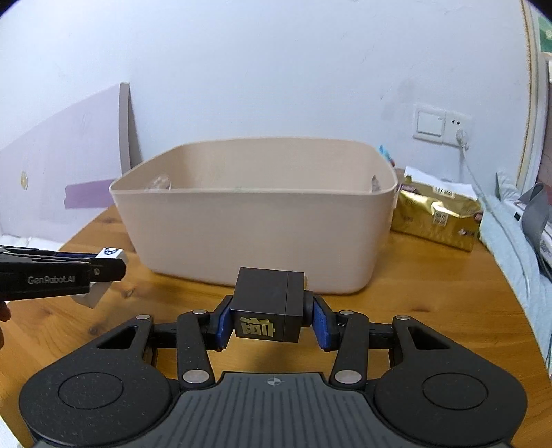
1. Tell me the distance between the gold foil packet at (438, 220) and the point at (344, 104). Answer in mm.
Best guess: 392 mm.
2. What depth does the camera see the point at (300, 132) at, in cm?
Depth: 60.5 cm.
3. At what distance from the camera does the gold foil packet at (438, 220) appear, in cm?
Roughly 29.9 cm.
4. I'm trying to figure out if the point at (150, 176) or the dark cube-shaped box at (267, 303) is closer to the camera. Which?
The dark cube-shaped box at (267, 303) is closest.
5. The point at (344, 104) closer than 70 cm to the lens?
yes
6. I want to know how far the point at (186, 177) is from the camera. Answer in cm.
39.4 cm from the camera.
